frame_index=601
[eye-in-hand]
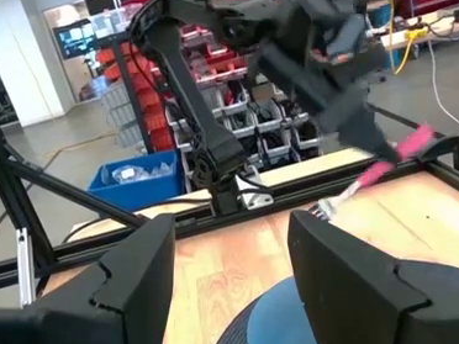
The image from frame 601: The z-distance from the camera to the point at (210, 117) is 699mm.
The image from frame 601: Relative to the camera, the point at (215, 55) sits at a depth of 2281mm.
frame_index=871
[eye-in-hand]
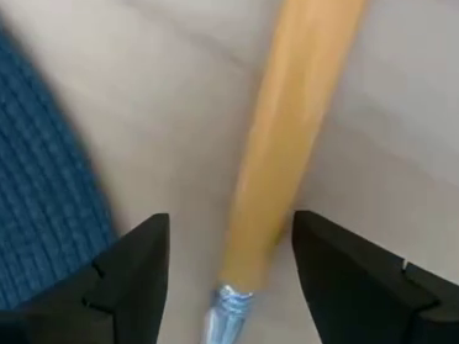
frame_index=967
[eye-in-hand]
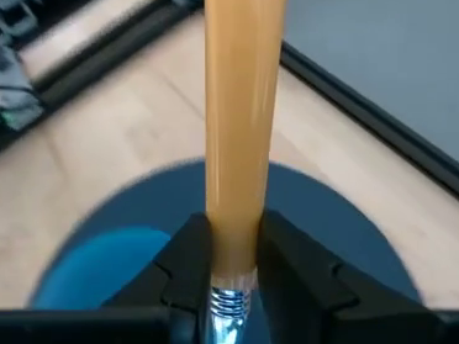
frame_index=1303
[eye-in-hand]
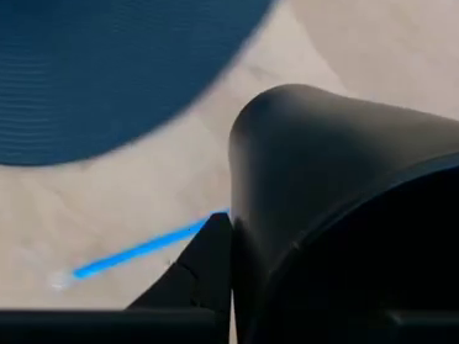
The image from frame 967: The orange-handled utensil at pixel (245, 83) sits 85mm from the camera.
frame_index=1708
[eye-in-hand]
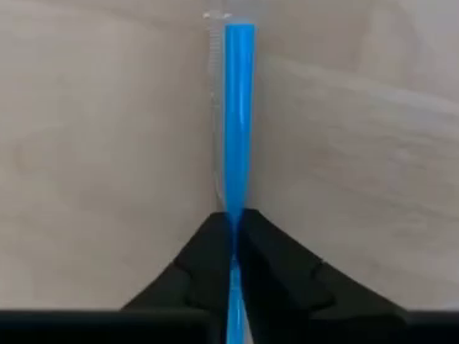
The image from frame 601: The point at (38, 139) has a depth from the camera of 5021mm.
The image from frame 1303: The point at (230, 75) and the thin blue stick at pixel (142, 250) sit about 142mm from each other.
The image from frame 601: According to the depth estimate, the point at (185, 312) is 563mm from the camera.
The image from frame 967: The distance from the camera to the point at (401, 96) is 1443mm.
